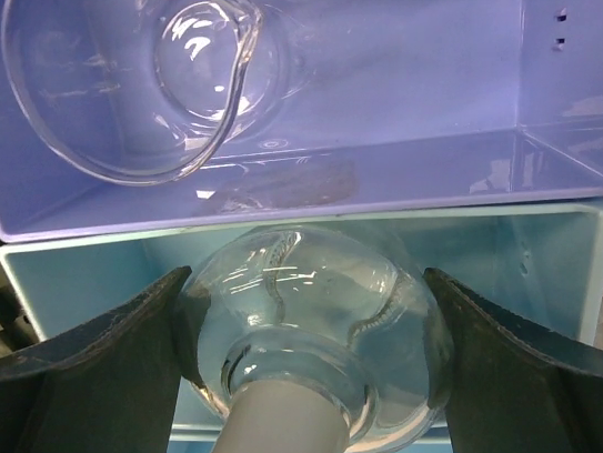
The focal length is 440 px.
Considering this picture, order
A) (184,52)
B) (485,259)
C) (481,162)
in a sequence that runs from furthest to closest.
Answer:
1. (485,259)
2. (184,52)
3. (481,162)

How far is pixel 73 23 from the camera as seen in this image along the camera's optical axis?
152 millimetres

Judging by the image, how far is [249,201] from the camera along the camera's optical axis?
0.125m

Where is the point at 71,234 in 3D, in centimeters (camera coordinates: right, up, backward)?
(-6.5, -0.2, -12.5)

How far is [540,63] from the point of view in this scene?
13.5cm

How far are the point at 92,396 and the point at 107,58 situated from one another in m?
0.136

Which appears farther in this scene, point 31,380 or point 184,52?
point 184,52

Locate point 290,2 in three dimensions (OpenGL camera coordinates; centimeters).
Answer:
(-0.4, 8.0, -15.3)

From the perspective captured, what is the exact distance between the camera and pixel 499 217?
17.6 cm

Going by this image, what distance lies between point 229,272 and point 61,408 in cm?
5.0

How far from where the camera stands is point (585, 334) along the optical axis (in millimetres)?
113

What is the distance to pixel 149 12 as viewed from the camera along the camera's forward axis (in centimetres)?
16.0

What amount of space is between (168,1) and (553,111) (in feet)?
0.449

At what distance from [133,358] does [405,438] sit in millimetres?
72

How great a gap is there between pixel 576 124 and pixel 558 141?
1.2cm

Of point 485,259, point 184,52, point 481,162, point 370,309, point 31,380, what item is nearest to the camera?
point 31,380

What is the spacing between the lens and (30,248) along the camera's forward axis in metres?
0.127

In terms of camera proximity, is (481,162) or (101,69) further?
(101,69)

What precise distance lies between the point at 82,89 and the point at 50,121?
0.93 inches

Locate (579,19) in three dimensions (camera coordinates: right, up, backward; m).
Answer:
(0.072, 0.053, -0.108)

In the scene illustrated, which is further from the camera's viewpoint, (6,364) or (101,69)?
(101,69)

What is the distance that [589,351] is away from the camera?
7.8cm

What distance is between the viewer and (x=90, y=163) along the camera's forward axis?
0.153 m
